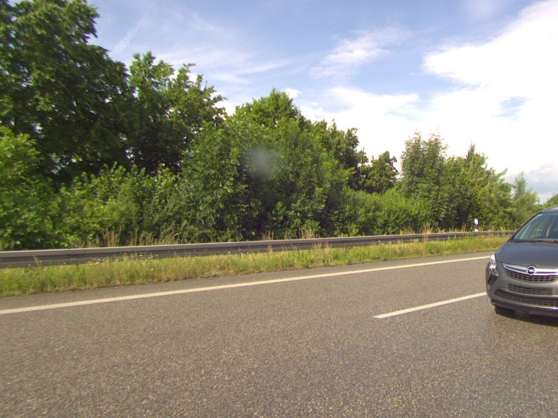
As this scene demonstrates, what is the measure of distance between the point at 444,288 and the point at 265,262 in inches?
192

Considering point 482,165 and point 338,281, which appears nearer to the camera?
point 338,281

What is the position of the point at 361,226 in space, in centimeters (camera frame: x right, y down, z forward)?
(343, 68, 1829)

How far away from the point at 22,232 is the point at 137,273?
3.07 m

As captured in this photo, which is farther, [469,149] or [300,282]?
[469,149]

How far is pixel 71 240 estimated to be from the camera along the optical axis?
10183mm

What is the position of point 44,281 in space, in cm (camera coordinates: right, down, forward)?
(-443, 133, 878)

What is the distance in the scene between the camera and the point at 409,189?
23.1 m

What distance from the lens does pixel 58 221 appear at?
12319mm

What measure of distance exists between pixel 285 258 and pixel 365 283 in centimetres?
332

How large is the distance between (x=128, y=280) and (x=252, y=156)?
748cm

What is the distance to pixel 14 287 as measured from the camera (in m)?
8.48

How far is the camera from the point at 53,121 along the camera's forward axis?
53.4 ft

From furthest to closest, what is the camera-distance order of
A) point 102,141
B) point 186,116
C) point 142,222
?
point 186,116 > point 102,141 > point 142,222

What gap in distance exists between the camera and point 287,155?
61.1 feet

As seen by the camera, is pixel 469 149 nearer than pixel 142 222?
No

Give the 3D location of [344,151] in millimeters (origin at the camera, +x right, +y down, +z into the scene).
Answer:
(4290, -3563, 28597)

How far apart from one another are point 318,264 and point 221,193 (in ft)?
14.0

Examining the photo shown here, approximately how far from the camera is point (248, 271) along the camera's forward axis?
11256 millimetres

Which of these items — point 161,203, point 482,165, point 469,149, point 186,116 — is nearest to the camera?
point 161,203

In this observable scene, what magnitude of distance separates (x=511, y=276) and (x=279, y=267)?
22.1 ft

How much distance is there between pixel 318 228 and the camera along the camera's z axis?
1647 centimetres

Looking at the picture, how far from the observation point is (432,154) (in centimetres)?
2294
